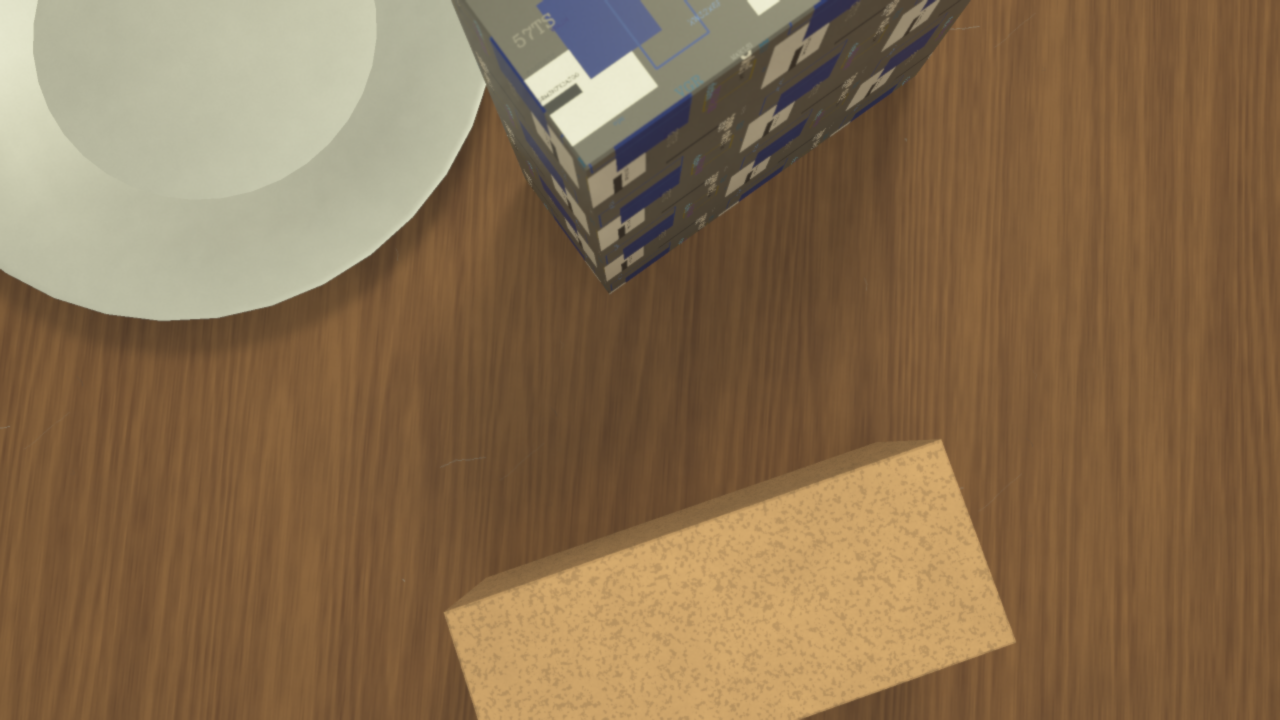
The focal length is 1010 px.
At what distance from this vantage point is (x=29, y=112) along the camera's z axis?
452mm

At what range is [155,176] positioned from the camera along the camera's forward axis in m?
0.451

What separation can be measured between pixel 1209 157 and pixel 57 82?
520 mm

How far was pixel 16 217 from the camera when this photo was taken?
437 millimetres

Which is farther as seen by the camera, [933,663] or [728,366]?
[728,366]

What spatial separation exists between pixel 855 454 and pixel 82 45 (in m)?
0.387

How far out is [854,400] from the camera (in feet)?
1.464

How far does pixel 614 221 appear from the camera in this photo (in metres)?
0.325

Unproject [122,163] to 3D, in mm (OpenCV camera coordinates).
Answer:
(-231, -88, 452)

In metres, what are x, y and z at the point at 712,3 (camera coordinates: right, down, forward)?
(0.018, -0.090, 0.256)

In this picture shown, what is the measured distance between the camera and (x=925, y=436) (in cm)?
44.5

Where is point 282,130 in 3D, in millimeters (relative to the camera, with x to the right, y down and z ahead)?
(-160, -103, 453)

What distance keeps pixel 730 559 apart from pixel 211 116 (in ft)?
1.001

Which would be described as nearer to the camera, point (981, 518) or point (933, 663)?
point (933, 663)

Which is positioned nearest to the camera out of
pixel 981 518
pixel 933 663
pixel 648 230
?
pixel 933 663

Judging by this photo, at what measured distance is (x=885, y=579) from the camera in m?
0.343

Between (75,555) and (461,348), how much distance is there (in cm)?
18.9

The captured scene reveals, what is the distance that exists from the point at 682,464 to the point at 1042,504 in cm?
15.8

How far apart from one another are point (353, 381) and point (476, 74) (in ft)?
0.474

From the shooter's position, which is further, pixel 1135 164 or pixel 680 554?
pixel 1135 164

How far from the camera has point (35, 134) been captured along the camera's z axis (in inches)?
17.71

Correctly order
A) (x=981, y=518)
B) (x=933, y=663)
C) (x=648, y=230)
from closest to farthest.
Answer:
1. (x=933, y=663)
2. (x=648, y=230)
3. (x=981, y=518)

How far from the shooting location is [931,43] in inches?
16.17
